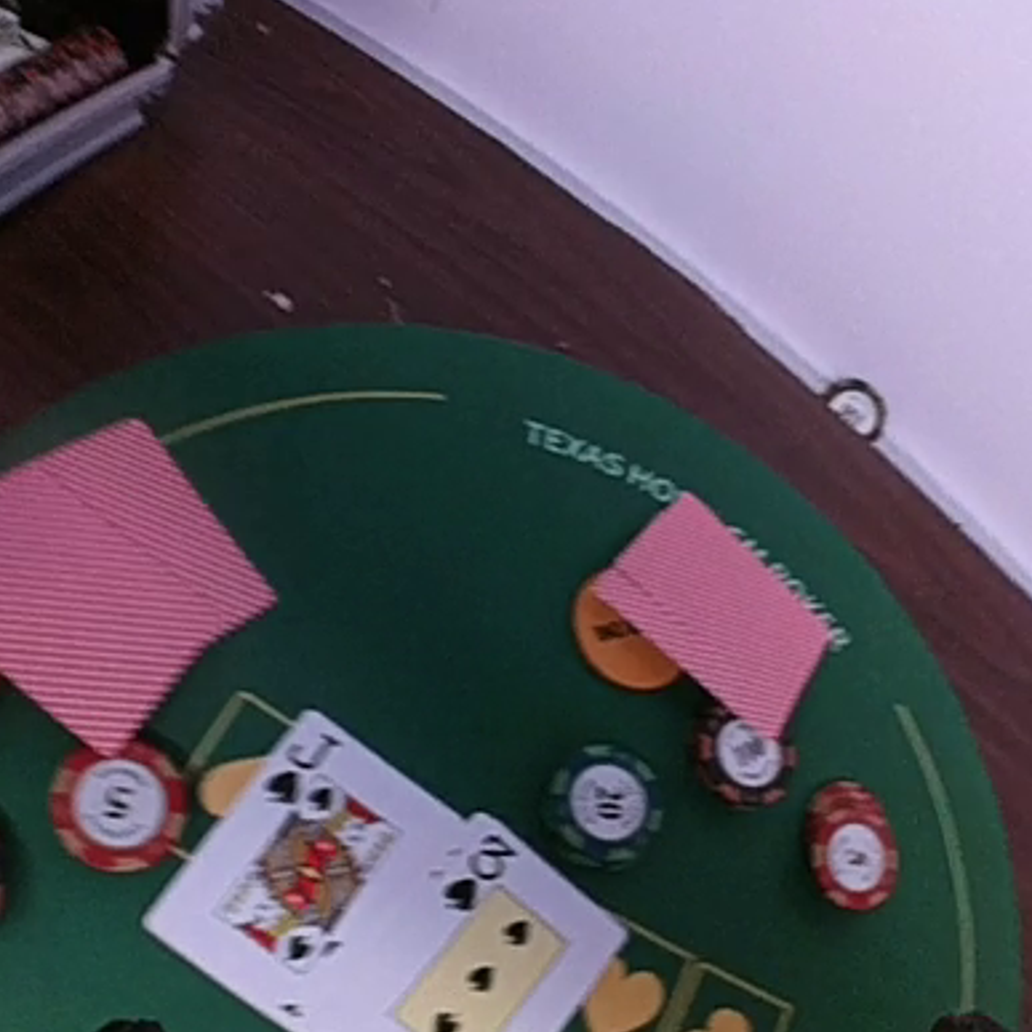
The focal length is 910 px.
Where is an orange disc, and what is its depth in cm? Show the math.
Position in the image: (614, 649)
Edge pixels: (575, 605), (657, 690)
Apparent size = √((657 − 575)² + (690 − 605)²) = 118 px
Physical size ≈ 4.3 cm
Depth = focal length × physical size / apparent size = 910 × 4.3 / 118 = 33.2 cm
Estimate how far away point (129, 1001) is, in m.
0.228
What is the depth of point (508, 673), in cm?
31.5
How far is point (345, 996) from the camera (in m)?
0.252
